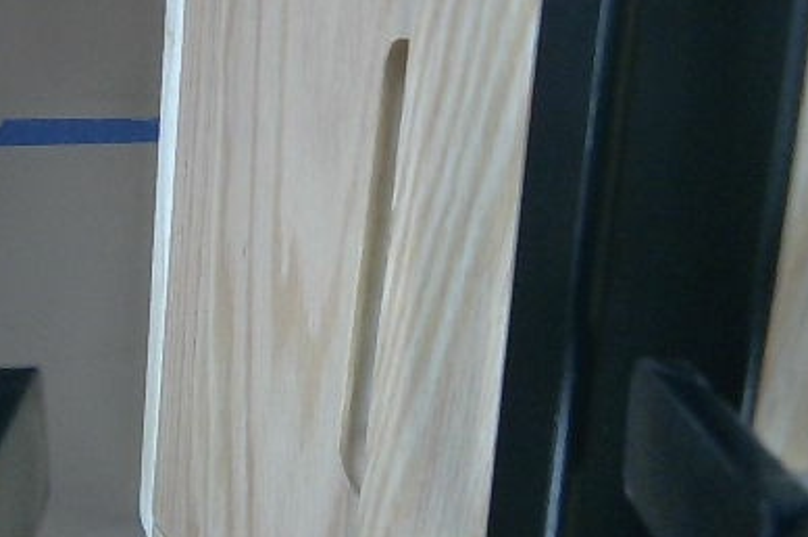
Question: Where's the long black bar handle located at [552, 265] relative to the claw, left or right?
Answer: Right, no doubt.

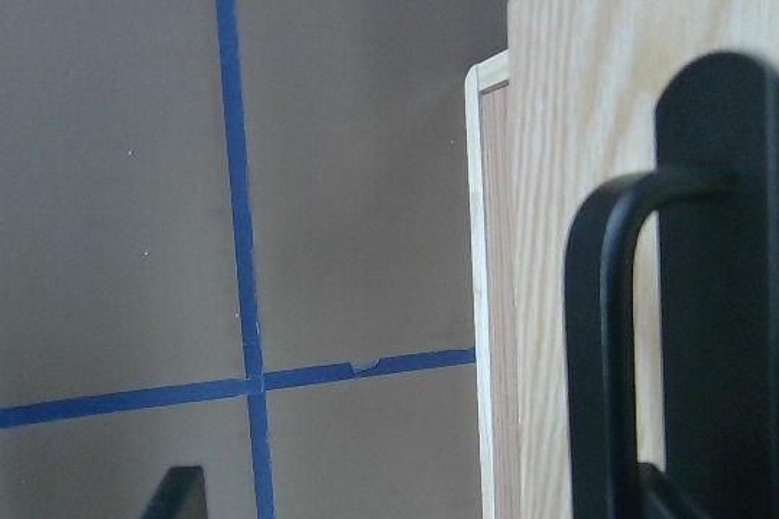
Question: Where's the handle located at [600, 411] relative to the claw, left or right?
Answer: Right, no doubt.

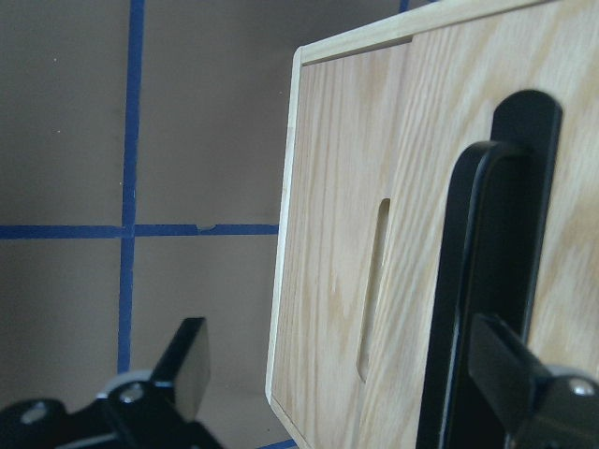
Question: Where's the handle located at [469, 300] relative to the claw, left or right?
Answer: Right, no doubt.

